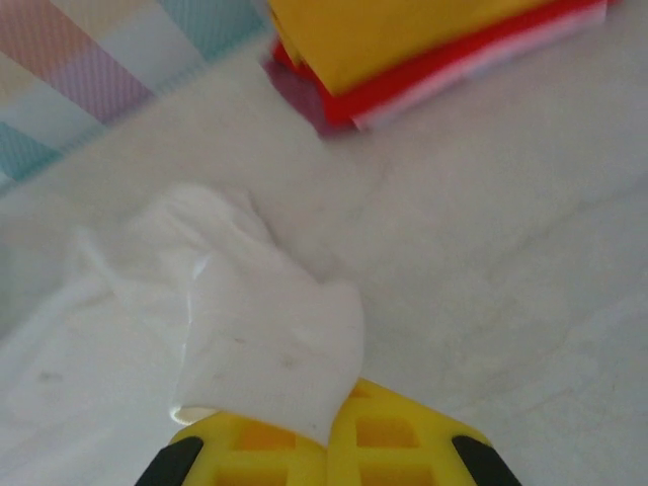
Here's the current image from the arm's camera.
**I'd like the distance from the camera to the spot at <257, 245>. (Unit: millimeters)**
361 millimeters or so.

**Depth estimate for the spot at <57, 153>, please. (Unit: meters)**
Around 0.57 meters.

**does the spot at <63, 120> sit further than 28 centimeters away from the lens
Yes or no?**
yes

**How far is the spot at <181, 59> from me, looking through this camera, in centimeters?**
The camera is 50 centimeters from the spot at <181, 59>.

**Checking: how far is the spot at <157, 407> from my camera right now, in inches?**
14 inches from the camera.

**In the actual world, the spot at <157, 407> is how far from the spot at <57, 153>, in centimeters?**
About 42 centimeters.

